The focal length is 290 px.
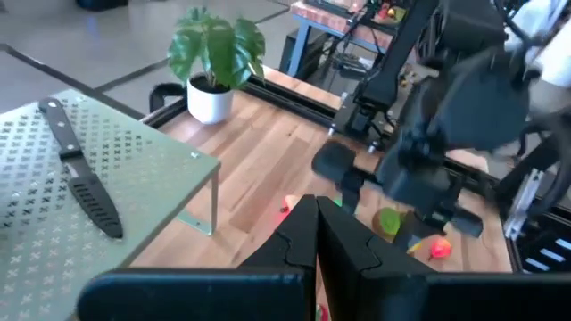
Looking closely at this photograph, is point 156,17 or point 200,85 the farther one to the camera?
point 156,17

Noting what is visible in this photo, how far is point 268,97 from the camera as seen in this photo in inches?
30.43

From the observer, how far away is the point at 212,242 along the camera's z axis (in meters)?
0.432

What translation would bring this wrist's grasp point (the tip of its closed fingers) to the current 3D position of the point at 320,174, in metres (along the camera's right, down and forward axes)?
(0.027, -0.007, 0.213)

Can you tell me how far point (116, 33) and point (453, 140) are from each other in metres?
3.663

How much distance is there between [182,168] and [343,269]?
0.288 metres

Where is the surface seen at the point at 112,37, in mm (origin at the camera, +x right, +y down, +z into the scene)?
(-1804, -1305, 2953)

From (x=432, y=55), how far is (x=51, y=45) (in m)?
3.325

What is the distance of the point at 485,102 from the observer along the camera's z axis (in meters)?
0.226

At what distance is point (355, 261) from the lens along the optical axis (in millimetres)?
61

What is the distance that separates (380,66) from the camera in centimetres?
60.7

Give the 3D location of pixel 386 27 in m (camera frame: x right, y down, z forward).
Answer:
(0.553, -0.755, 1.592)

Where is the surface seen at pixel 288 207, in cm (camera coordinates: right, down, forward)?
(0.2, 7.3, 47.7)

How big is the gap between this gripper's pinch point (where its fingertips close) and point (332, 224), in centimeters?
2.9

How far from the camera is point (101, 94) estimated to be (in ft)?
7.220

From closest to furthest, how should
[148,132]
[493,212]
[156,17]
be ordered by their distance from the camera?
[148,132] → [493,212] → [156,17]

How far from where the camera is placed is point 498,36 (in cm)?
28.4

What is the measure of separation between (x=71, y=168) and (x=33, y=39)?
325.0cm

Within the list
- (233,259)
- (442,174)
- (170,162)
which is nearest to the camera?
(442,174)

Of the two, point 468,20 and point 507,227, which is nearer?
point 468,20

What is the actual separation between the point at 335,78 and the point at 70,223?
2.669 meters

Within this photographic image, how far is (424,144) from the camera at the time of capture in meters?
0.294

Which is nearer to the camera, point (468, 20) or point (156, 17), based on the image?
point (468, 20)

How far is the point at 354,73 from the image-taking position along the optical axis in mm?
2798

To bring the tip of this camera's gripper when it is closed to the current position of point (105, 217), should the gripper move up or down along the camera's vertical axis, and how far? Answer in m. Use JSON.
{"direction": "down", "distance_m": 0.029}

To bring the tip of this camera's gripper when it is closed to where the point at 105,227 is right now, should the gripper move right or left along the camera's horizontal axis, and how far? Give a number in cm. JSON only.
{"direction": "left", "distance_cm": 16.6}

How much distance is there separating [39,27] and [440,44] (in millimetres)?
3707
